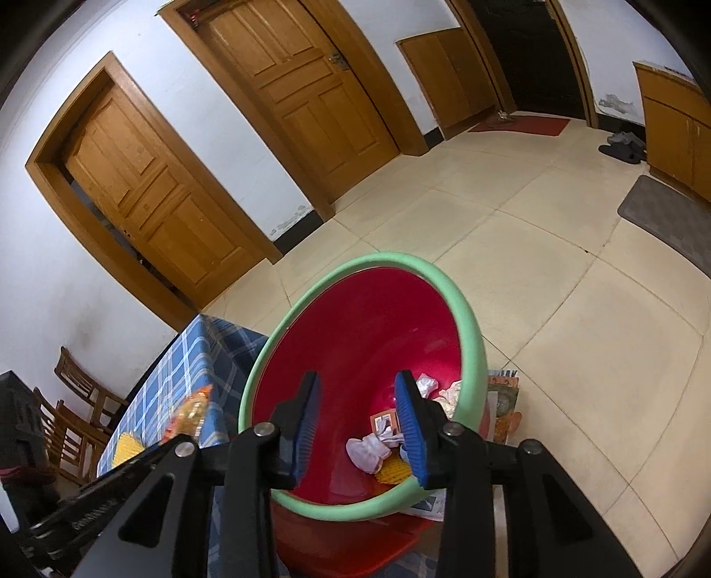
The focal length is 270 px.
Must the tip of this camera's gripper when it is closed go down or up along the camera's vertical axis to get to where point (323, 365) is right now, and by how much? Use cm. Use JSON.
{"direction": "down", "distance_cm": 3.8}

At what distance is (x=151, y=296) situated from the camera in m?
1.543

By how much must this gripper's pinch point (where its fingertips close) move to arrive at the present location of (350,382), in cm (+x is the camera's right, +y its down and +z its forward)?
(-0.9, 7.3, 26.9)

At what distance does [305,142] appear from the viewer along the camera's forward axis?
1649 mm

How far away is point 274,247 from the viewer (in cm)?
174.2

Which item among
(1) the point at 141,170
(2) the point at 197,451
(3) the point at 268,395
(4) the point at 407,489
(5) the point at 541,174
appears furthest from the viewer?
(1) the point at 141,170

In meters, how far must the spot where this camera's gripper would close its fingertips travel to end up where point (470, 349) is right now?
0.082

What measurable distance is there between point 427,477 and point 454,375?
35.2 cm

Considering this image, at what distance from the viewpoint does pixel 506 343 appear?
26.92 inches

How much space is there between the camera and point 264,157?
140.9 centimetres

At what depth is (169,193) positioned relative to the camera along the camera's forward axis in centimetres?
144.3

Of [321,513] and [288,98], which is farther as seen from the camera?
[288,98]

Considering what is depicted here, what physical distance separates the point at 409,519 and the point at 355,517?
0.265 m

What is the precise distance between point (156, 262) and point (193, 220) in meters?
0.493

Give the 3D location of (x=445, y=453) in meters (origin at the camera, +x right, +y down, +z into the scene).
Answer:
(0.028, 0.045, 0.074)

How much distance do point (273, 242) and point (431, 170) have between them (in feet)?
3.747

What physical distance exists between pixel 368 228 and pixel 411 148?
0.942 metres

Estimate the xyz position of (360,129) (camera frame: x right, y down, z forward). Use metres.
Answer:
(0.028, -1.370, 1.756)

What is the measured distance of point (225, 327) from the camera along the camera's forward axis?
0.479m

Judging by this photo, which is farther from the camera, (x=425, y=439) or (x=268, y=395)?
(x=268, y=395)

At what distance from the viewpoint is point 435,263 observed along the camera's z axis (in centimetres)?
103.2

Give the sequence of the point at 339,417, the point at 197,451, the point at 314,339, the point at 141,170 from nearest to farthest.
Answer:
the point at 197,451
the point at 314,339
the point at 339,417
the point at 141,170

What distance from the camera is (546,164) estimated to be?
104.5 cm

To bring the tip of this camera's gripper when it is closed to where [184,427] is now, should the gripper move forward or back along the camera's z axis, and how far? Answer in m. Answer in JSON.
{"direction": "forward", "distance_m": 0.021}

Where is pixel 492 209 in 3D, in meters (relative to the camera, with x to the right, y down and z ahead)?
(0.602, -0.441, 1.048)

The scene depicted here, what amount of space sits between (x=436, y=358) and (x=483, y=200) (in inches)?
41.08
